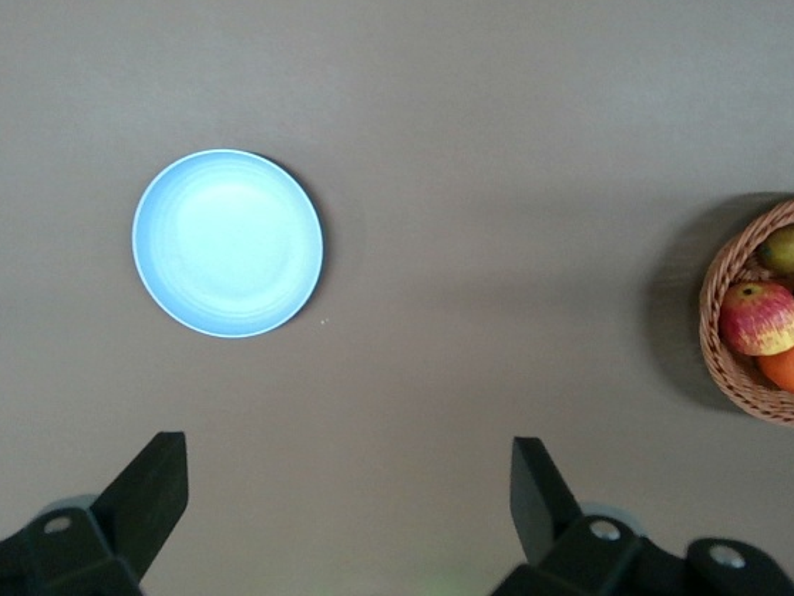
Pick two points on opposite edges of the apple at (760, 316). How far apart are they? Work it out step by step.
Real span ≈ 7.0 cm
Edge pixels: (760, 282), (760, 354)
Apparent span = 354 - 282 = 72 px
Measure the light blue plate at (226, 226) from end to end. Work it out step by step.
Real span ≈ 19.5 cm
Edge pixels: (133, 243), (322, 243)
Apparent span = 322 - 133 = 189 px
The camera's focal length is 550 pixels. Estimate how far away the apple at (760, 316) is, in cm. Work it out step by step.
Depth = focal length * real span / apparent span = 550 * 7.0 / 72 = 53.5 cm
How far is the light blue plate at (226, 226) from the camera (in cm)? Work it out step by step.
Depth = focal length * real span / apparent span = 550 * 19.5 / 189 = 56.7 cm
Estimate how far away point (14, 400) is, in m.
0.627
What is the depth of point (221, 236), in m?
0.581
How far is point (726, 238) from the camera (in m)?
0.580
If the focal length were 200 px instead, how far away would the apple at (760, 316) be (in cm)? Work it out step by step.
Depth = focal length * real span / apparent span = 200 * 7.0 / 72 = 19.4 cm
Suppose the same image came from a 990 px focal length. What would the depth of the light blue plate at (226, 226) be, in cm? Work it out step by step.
Depth = focal length * real span / apparent span = 990 * 19.5 / 189 = 102.1 cm
